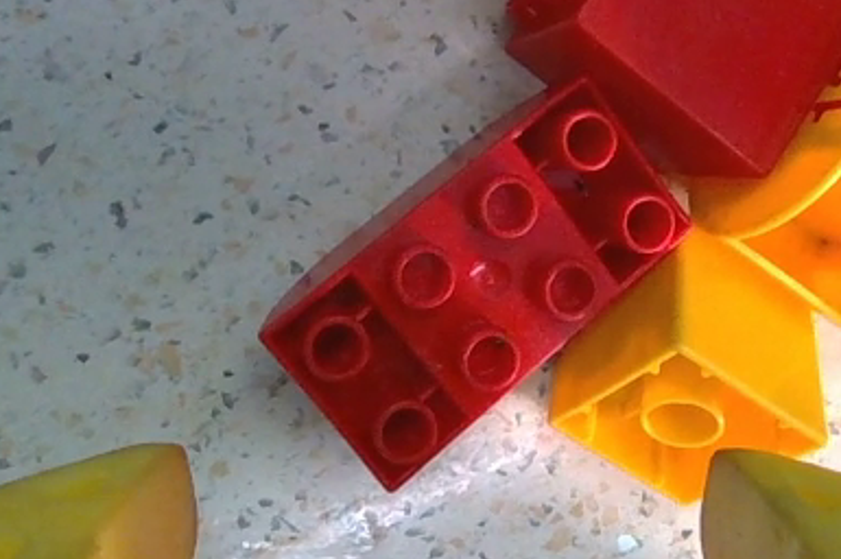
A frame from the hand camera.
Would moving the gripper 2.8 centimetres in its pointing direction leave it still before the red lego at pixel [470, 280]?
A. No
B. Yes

B

